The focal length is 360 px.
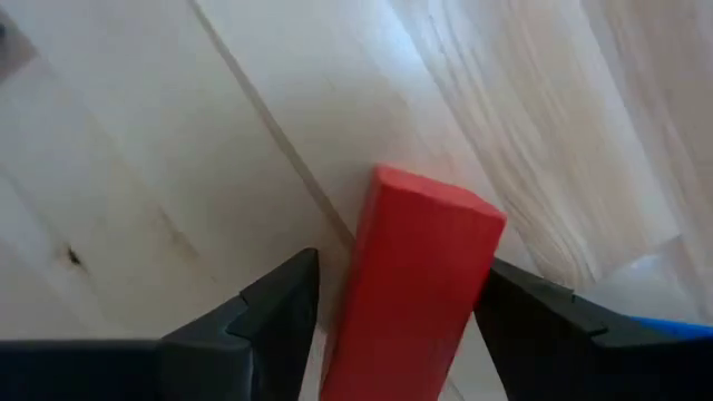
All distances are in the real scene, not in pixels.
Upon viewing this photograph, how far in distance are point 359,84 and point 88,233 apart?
9.0 cm

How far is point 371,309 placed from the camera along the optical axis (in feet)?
0.27

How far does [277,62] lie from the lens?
9.4 cm

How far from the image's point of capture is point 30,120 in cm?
9.6

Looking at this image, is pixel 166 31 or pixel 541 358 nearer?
pixel 541 358

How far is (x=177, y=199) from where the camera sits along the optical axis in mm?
103

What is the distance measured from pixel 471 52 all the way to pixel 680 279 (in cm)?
9.8

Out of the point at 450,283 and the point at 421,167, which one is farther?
the point at 421,167

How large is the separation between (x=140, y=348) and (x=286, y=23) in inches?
3.25

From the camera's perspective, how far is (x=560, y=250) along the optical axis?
0.11 m

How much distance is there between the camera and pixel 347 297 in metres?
0.08

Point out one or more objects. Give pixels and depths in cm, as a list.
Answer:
- red block (418, 279): 8.0 cm

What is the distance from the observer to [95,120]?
0.10 metres

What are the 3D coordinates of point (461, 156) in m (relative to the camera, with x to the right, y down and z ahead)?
(0.028, -0.013, 0.101)

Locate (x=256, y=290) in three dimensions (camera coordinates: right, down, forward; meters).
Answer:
(-0.023, 0.019, 0.076)

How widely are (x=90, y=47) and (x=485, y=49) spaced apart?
102 millimetres

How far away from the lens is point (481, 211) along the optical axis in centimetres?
7.7
